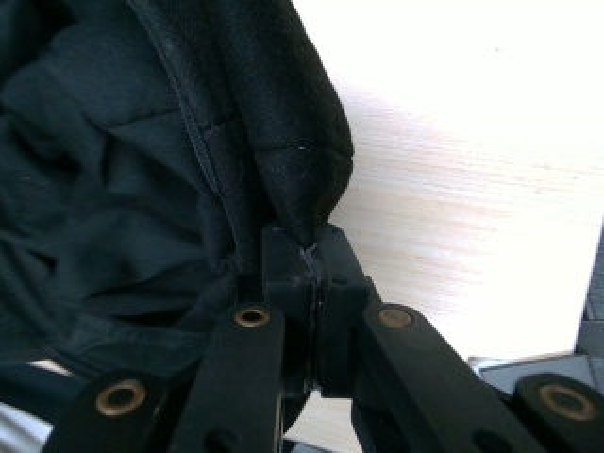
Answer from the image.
Looking at the spot at pixel (335, 378) and the spot at pixel (527, 116), what sits nearer the lens is the spot at pixel (335, 378).
Looking at the spot at pixel (2, 225) and the spot at pixel (591, 21), what sits nearer the lens is the spot at pixel (591, 21).
The distance of the spot at pixel (193, 289) from the spot at pixel (527, 116) is about 7.1 in.
The distance between the lens and the spot at pixel (104, 144) is 8.1 in.
The distance between the lens and the spot at pixel (193, 289) is 8.5 in.
Measured from the camera, the spot at pixel (569, 276) is 7.7 in away.
